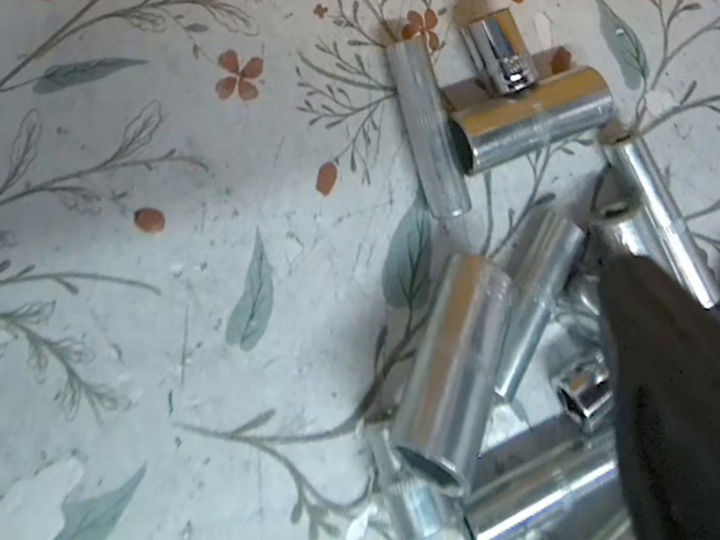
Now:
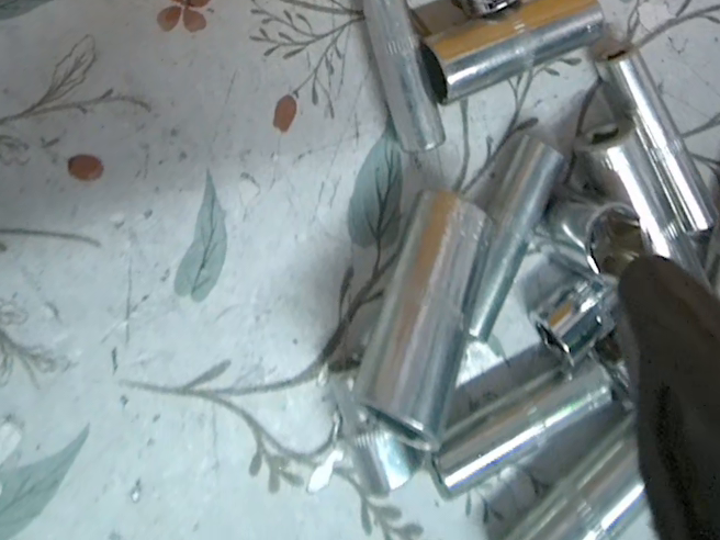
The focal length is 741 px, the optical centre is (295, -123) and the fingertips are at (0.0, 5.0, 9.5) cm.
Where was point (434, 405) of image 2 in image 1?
[467, 453]
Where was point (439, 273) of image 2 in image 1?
[469, 328]
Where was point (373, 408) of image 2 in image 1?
[410, 452]
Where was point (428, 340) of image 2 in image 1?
[460, 388]
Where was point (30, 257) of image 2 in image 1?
[98, 300]
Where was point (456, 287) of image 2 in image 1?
[485, 342]
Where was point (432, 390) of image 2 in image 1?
[466, 436]
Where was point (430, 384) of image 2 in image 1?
[464, 430]
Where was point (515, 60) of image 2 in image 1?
[533, 137]
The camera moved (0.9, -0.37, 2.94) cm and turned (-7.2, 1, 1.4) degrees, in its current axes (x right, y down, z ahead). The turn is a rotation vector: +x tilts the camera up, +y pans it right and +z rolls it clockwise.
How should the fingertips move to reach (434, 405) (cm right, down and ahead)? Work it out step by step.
Same point in image 1: (467, 453)
Lens distortion: small
With the camera's turn undone = (467, 453) rotated by (7.2, -1, -1.4) degrees = (452, 311)
Shift in y = 311 − 405 = -94 px
Pixels from centre = 311 − (-123) = 434 px
Depth = (focal length × move down − pixels from centre × move ahead) ÷ shift = (741 × (-0.37) − 434 × 2.94) ÷ (-94) = (-274.17 − 1275.96) ÷ (-94) = -1550.13 ÷ (-94) = 16.5 cm
Right of the camera ≈ 3.1 cm
Down from the camera ≈ 11.0 cm
From the fingertips = (right, down, depth) − fingertips = (3.1, 11.0, 16.5) − (0.0, 5.0, 9.5) = (3.1, 6.0, 7.0) cm
Between the fingers? no
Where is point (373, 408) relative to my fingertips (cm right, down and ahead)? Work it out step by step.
Same point in image 1: (410, 452)
Lens distortion: small
With the camera's turn undone = (410, 452) rotated by (7.2, -1, -1.4) degrees = (400, 312)
Shift in y = 312 − 408 = -96 px
Pixels from centre = 312 − (-123) = 435 px
Depth = (focal length × move down − pixels from centre × move ahead) ÷ shift = (741 × (-0.37) − 435 × 2.94) ÷ (-96) = (-274.17 − 1278.9) ÷ (-96) = -1553.07 ÷ (-96) = 16.2 cm
Right of the camera ≈ 1.7 cm
Down from the camera ≈ 10.9 cm
From the fingertips = (right, down, depth) − fingertips = (1.7, 10.9, 16.2) − (0.0, 5.0, 9.5) = (1.7, 5.9, 6.7) cm
Between the fingers? no
